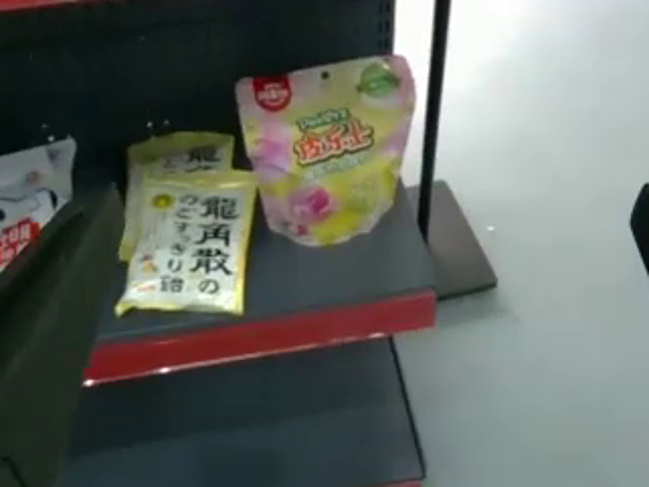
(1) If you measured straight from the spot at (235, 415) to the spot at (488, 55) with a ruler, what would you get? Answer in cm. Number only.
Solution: 112.2
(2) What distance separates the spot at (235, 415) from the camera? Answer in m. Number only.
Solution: 1.065
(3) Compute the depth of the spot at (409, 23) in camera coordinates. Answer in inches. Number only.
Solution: 68.8
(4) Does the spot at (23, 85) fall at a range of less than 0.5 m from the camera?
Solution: no
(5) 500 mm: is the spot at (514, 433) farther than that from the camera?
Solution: yes
